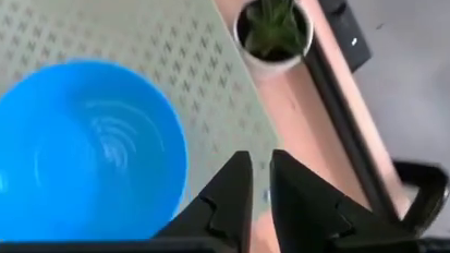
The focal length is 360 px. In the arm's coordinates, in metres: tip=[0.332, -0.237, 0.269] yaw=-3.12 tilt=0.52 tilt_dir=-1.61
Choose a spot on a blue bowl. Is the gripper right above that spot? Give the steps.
Blue bowl: at (78, 161)
Going straight down, the gripper lands at: (238, 164)
Offset right in the picture ≈ -0.109 m
Offset up in the picture ≈ 0.001 m
Picture right, in the arm's axes = (cos(yaw), sin(yaw)) = (cos(-3.12), sin(-3.12)) = (-1.000, -0.022)
Picture up, in the arm's axes = (-sin(yaw), cos(yaw)) = (0.022, -1.000)
Move = offset right × picture right + offset up × picture up = -0.109 × (-1.000, -0.022) + 0.001 × (0.022, -1.000) = (0.109, 0.001) m
Target = tip + move = (0.332, -0.237) + (0.109, 0.001) = (0.441, -0.236) m
Distance to move = √(0.109² + 0.001²) = 0.109 m
Lined up (within 0.02 m)? 0.109 ≥ 0.02, so no
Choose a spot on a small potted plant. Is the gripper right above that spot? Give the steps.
Small potted plant: at (272, 25)
Going straight down, the gripper lands at: (238, 164)
Offset right in the picture ≈ 0.035 m
Offset up in the picture ≈ 0.124 m
Picture right, in the arm's axes = (cos(yaw), sin(yaw)) = (cos(-3.12), sin(-3.12)) = (-1.000, -0.022)
Picture up, in the arm's axes = (-sin(yaw), cos(yaw)) = (0.022, -1.000)
Move = offset right × picture right + offset up × picture up = 0.035 × (-1.000, -0.022) + 0.124 × (0.022, -1.000) = (-0.032, -0.125) m
Target = tip + move = (0.332, -0.237) + (-0.032, -0.125) = (0.300, -0.362) m
Distance to move = √((-0.032)² + (-0.125)²) = 0.129 m
Lined up (within 0.02 m)? 0.129 ≥ 0.02, so no
